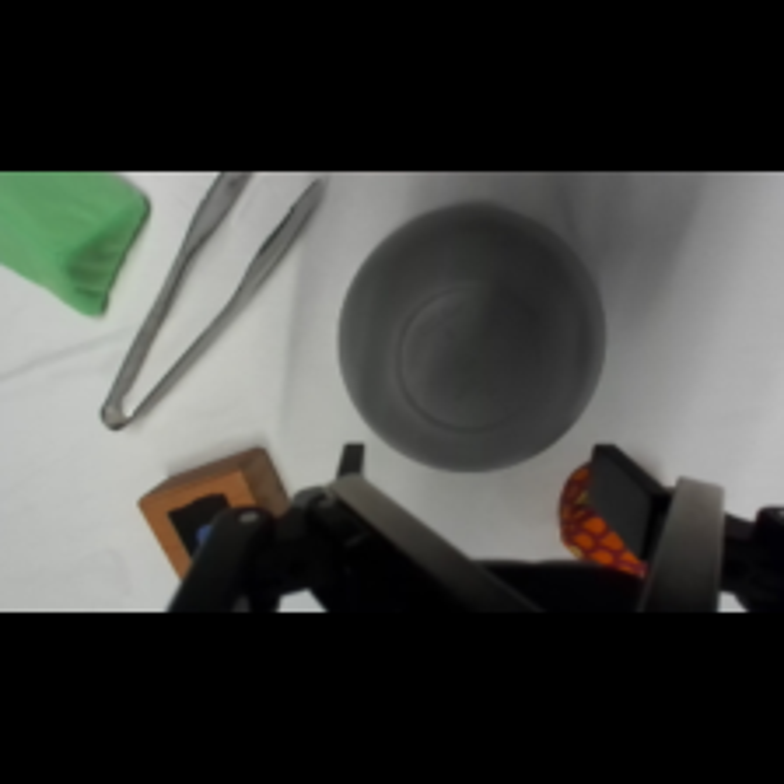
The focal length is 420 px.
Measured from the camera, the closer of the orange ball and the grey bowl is the grey bowl.
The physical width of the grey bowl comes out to 14.8 cm.
